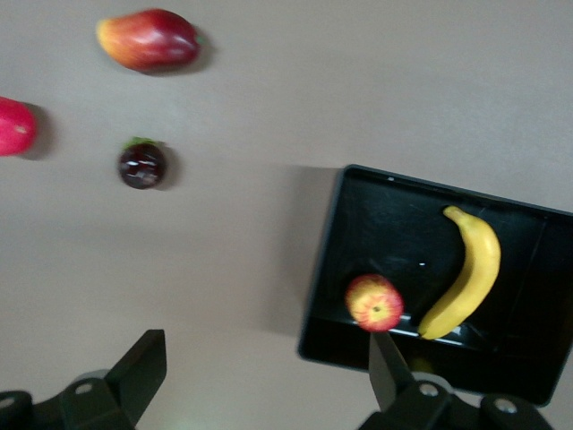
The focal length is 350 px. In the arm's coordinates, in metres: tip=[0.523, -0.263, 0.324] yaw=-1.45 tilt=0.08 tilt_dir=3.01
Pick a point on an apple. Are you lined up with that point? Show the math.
Apple: pixel (374, 304)
Going straight down, the gripper lands at: (286, 224)
Error right in the picture ≈ 0.112 m
Error up in the picture ≈ -0.092 m
Picture right, in the arm's axes = (cos(yaw), sin(yaw)) = (cos(-1.45), sin(-1.45)) = (0.121, -0.993)
Picture up, in the arm's axes = (-sin(yaw), cos(yaw)) = (0.993, 0.121)
Move = error right * picture right + error up * picture up = 0.112 * (0.121, -0.993) + (-0.092) * (0.993, 0.121) = (-0.078, -0.122) m
Goal = tip + move = (0.523, -0.263) + (-0.078, -0.122) = (0.445, -0.385) m
Distance to move = sqrt((-0.078)^2 + (-0.122)^2) = 0.145 m
Lined up (within 0.02 m)? 0.145 >= 0.02, so no
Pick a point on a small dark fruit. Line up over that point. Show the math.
Small dark fruit: pixel (141, 165)
Going straight down, the gripper lands at: (286, 224)
Error right in the picture ≈ -0.177 m
Error up in the picture ≈ 0.087 m
Picture right, in the arm's axes = (cos(yaw), sin(yaw)) = (cos(-1.45), sin(-1.45)) = (0.121, -0.993)
Picture up, in the arm's axes = (-sin(yaw), cos(yaw)) = (0.993, 0.121)
Move = error right * picture right + error up * picture up = -0.177 * (0.121, -0.993) + 0.087 * (0.993, 0.121) = (0.065, 0.186) m
Goal = tip + move = (0.523, -0.263) + (0.065, 0.186) = (0.588, -0.077) m
Distance to move = sqrt(0.065^2 + 0.186^2) = 0.197 m
Lined up to begin with (within 0.02 m)? 0.197 >= 0.02, so no
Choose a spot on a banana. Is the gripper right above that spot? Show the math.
Banana: pixel (476, 278)
Going straight down, the gripper lands at: (286, 224)
Error right in the picture ≈ 0.253 m
Error up in the picture ≈ -0.069 m
Picture right, in the arm's axes = (cos(yaw), sin(yaw)) = (cos(-1.45), sin(-1.45)) = (0.121, -0.993)
Picture up, in the arm's axes = (-sin(yaw), cos(yaw)) = (0.993, 0.121)
Move = error right * picture right + error up * picture up = 0.253 * (0.121, -0.993) + (-0.069) * (0.993, 0.121) = (-0.038, -0.260) m
Goal = tip + move = (0.523, -0.263) + (-0.038, -0.260) = (0.485, -0.523) m
Distance to move = sqrt((-0.038)^2 + (-0.260)^2) = 0.263 m
Lined up (within 0.02 m)? 0.263 >= 0.02, so no
